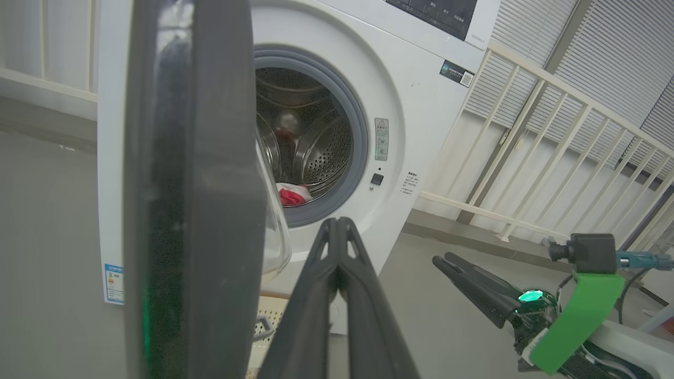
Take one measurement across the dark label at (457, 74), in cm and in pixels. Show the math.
Physical size: about 6.1 cm
Endpoints: (441, 66), (471, 81)
Apparent size = sqrt((471 - 441)^2 + (81 - 66)^2) = 34 px
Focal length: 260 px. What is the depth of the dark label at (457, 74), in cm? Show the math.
Depth = focal length * physical size / apparent size = 260 * 6.1 / 34 = 46.6 cm
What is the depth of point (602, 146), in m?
1.652
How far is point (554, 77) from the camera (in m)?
1.335
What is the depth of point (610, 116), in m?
1.500
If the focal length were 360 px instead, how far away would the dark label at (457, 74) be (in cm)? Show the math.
Depth = focal length * physical size / apparent size = 360 * 6.1 / 34 = 64.6 cm
